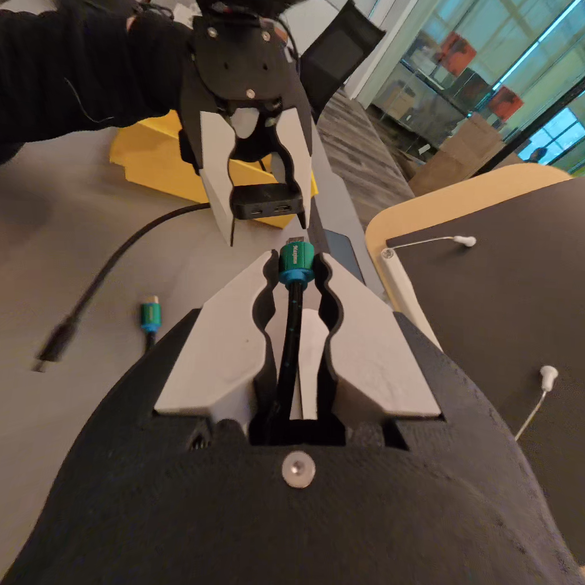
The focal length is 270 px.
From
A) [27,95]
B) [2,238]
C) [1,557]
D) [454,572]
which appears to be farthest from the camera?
[2,238]

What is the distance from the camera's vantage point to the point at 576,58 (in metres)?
3.865

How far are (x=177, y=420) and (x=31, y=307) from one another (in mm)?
300

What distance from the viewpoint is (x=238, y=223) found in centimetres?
47.2

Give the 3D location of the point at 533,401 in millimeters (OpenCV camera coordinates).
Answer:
(196, 88, 220)

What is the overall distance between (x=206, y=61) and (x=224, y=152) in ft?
0.191

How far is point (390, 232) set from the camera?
1.063ft

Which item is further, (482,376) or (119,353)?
(119,353)

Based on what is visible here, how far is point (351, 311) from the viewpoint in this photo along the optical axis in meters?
0.093

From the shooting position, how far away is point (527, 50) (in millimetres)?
4041

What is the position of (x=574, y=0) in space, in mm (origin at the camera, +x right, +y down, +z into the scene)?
(4047, -4202, 3645)

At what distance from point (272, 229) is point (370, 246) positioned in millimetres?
235

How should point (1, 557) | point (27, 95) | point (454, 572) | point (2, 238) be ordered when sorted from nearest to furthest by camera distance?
point (454, 572) → point (1, 557) → point (27, 95) → point (2, 238)

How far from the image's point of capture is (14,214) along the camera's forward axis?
0.300m

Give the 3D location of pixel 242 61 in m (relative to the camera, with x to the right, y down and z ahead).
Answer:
(-0.036, -0.173, 0.196)

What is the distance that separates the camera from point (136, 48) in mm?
223

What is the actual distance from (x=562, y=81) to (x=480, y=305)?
6.262 m

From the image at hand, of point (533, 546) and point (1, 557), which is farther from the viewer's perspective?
point (1, 557)

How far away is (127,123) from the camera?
27.5 cm

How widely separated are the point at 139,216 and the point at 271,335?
0.811 ft

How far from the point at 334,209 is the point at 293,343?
61.5cm

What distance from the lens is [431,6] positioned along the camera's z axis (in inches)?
142.65

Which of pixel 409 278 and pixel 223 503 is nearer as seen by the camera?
pixel 223 503
